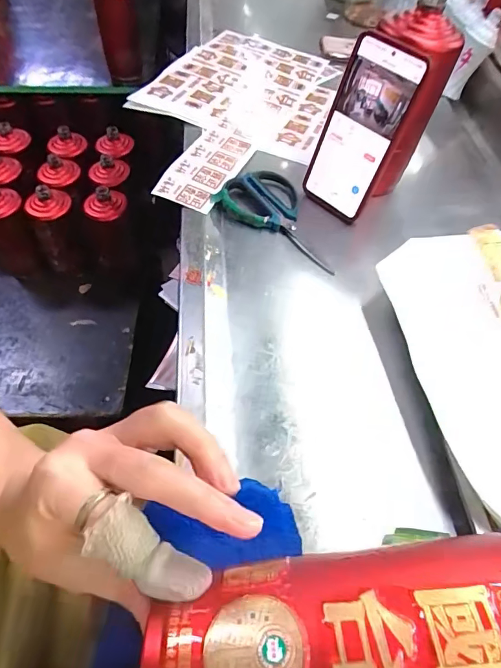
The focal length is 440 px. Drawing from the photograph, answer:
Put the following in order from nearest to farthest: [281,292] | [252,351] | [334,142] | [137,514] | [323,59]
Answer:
[137,514] < [252,351] < [281,292] < [334,142] < [323,59]

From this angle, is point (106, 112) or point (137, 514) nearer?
point (137, 514)

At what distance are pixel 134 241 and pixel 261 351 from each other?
2.507 ft

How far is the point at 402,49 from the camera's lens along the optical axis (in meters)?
0.410

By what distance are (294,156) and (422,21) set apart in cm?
19.8

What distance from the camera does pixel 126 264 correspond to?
105.3cm

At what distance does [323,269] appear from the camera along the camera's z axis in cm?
45.3

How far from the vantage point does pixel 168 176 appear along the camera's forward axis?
49.9 centimetres

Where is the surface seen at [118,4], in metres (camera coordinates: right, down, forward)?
(-0.257, -0.642, 0.856)

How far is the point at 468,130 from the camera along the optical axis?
672 millimetres

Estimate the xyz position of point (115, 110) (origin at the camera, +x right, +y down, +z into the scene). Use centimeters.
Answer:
(-31.6, -52.3, 102.8)

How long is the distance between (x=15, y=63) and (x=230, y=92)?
0.867 m

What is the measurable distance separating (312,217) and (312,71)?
0.363 meters

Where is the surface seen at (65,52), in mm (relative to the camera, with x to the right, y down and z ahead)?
(-477, -726, 1134)

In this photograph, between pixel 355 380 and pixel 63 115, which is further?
pixel 63 115

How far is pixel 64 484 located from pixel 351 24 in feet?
3.524

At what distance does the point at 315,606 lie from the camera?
0.576 ft

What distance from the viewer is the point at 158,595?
0.615 feet

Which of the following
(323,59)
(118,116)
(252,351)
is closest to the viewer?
(252,351)

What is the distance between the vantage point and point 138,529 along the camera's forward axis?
194 mm

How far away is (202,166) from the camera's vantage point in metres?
0.525

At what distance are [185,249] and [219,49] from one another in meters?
0.451
